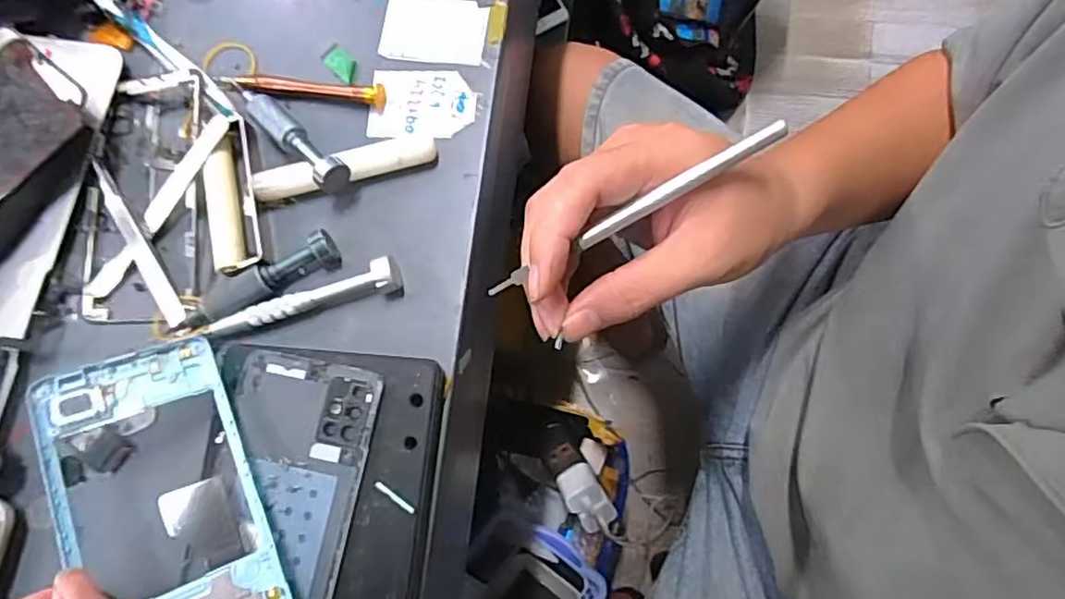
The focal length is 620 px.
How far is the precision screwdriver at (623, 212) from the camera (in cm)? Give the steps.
Opposite edges: (487, 295), (788, 125)
Physical size parallel to the image plane ~ 14.6 cm
Apparent size = sqrt((788 - 487)**2 + (295 - 125)**2) = 346 px
Distance from the camera = focal length * physical size / apparent size = 620 * 14.6 / 346 = 26.2 cm
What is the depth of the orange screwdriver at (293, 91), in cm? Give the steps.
Opposite edges: (218, 80), (386, 94)
Physical size parallel to the image plane ~ 9.4 cm
Apparent size = sqrt((386 - 218)**2 + (94 - 80)**2) = 169 px
Distance from the camera = focal length * physical size / apparent size = 620 * 9.4 / 169 = 34.5 cm
